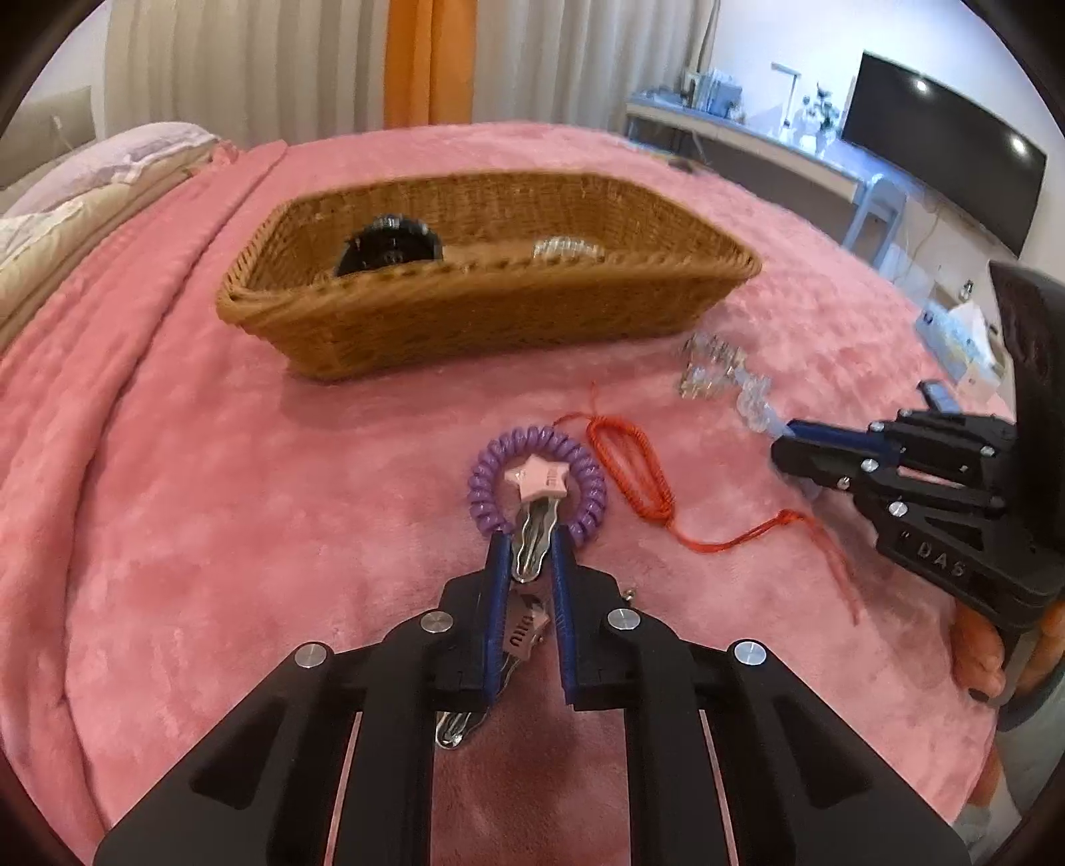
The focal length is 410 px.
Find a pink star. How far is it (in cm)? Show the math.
Position in the image: (538, 479)
Edge pixels: (509, 481), (567, 473)
Apparent span = sqrt((567 - 509)^2 + (481 - 473)^2) = 59 px
True span: about 2.1 cm
Depth = focal length * true span / apparent span = 410 * 2.1 / 59 = 14.6 cm
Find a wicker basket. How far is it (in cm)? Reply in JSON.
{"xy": [663, 266], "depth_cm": 17.0}
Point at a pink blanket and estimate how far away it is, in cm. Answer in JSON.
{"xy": [208, 509], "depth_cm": 12.6}
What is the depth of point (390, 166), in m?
0.511
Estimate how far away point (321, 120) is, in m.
1.180
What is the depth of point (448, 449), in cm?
16.1
